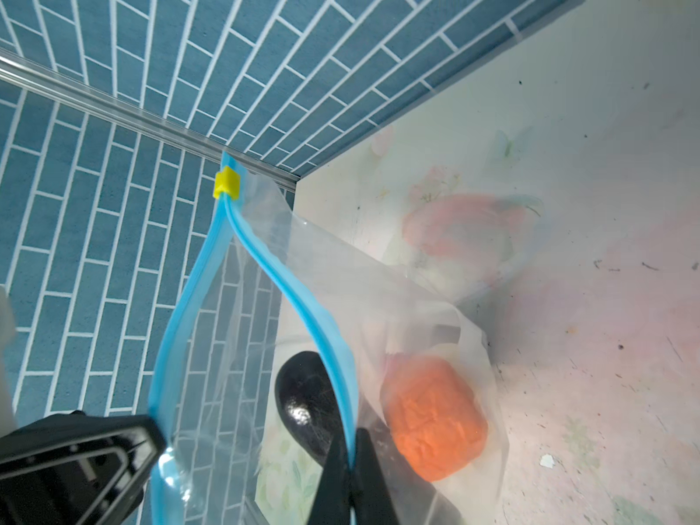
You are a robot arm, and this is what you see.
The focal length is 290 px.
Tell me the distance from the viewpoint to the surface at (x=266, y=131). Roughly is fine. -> roughly 24 inches
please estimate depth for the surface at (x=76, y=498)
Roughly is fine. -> roughly 4 inches
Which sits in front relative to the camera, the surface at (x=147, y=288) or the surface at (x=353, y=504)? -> the surface at (x=353, y=504)
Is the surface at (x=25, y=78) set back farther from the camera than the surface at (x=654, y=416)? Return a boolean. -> true
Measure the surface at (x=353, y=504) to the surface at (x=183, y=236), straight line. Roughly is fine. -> roughly 27 inches
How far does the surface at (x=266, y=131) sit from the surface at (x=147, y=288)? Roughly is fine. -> roughly 15 inches
